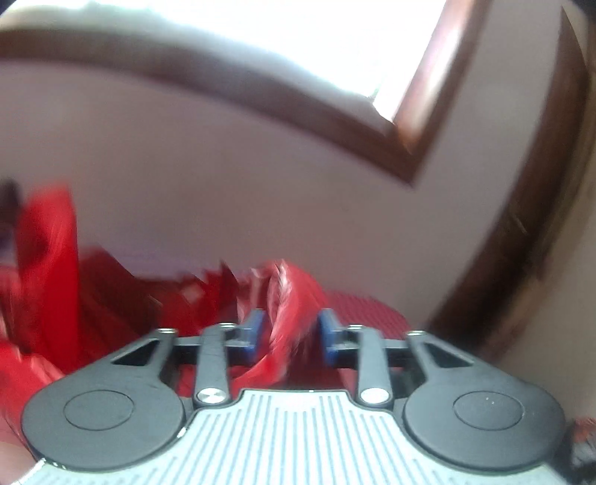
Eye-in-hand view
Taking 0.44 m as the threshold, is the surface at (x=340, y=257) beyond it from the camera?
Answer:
Yep.
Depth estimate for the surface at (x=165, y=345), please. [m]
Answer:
0.085 m.
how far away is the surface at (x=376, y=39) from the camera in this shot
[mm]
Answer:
409 mm.
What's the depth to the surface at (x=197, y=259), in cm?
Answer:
48.9 cm.
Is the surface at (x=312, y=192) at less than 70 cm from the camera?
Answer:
Yep.
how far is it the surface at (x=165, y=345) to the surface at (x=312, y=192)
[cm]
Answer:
45.6 cm.
